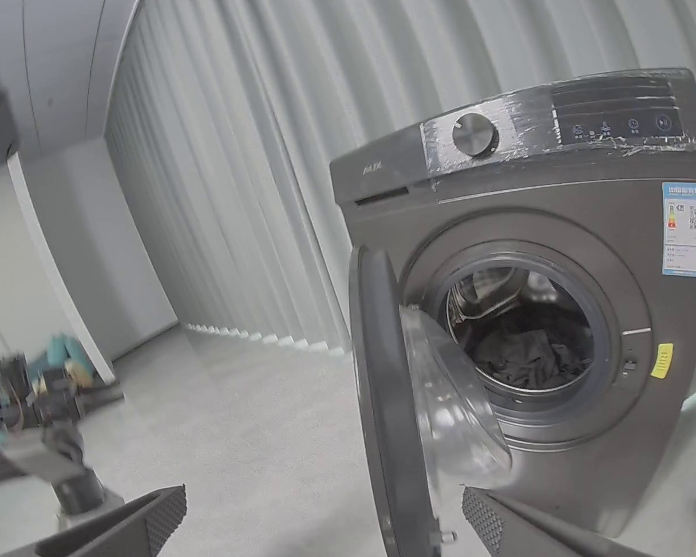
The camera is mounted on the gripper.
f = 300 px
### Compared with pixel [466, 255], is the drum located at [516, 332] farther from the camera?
Yep

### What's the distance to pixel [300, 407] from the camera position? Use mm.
1260 mm

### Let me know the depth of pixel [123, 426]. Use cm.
144.7 cm

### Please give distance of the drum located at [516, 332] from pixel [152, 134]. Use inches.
111.2 in

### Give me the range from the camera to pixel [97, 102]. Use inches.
94.7 in

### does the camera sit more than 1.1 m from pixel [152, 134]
Yep

